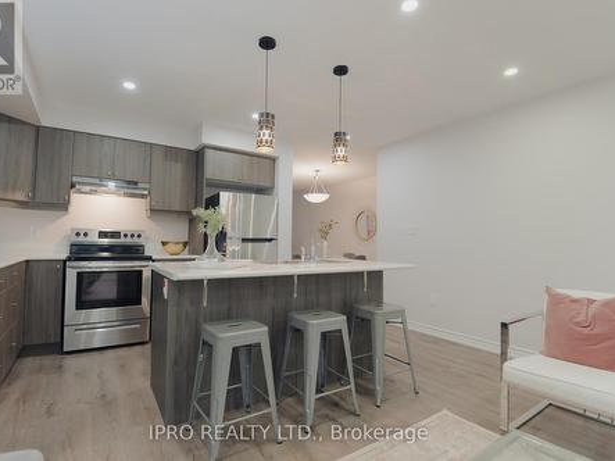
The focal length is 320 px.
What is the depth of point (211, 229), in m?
2.271
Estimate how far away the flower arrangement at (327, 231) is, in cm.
285.7
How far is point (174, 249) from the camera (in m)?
4.238
